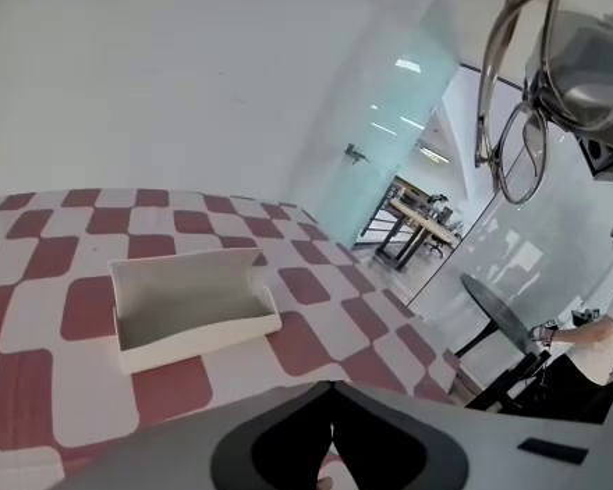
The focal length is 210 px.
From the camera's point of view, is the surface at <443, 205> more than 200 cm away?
yes

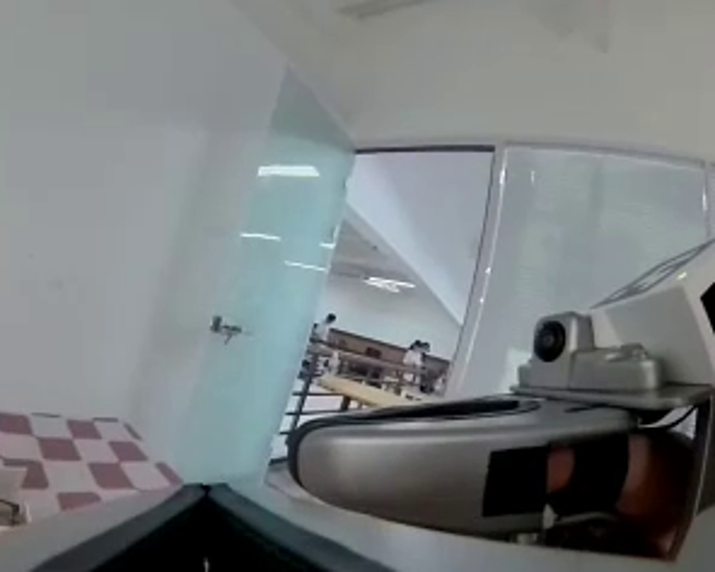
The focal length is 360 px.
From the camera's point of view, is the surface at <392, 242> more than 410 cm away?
no

